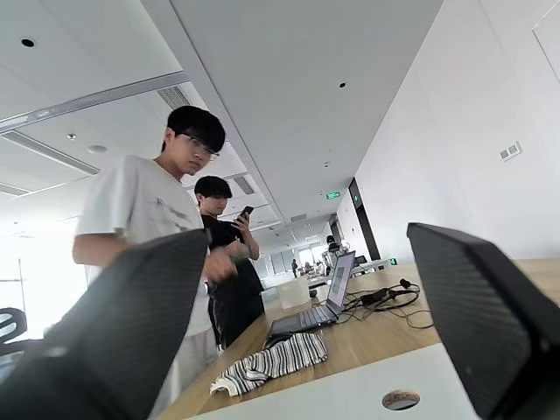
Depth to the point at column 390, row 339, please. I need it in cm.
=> 61.7 centimeters, roughly.
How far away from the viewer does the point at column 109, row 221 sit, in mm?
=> Somewhere near 733 millimeters.
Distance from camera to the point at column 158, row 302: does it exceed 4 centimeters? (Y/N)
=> Y
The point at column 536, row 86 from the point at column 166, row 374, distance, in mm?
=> Around 1650 millimeters.
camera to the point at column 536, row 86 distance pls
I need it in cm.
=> Close to 112.4 centimeters.
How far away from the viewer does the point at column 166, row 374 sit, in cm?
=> I'd estimate 6.9 centimeters.
